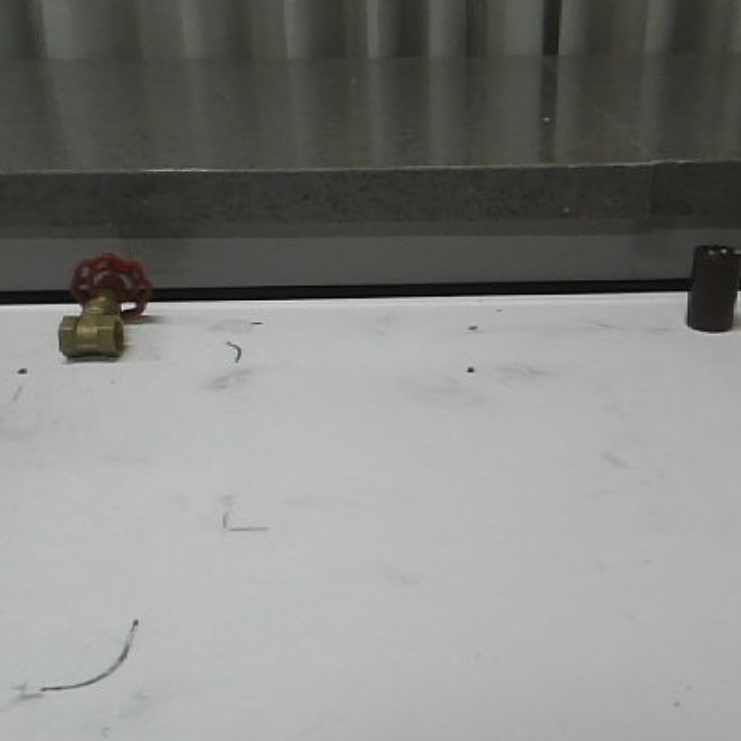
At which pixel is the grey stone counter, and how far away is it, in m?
(10, 174), 0.624 m
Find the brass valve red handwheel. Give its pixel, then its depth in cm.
(111, 290), 60.0 cm
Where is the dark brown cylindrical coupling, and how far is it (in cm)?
(716, 271), 57.5 cm
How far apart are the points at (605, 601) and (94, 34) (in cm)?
112.7
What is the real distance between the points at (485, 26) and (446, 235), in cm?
71.2
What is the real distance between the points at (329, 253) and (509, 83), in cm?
67.7
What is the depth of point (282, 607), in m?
0.356
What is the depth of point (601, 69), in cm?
125.8
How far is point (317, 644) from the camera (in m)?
0.338
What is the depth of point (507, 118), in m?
1.248
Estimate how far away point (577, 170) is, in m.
0.617
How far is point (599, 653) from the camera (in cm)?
33.1
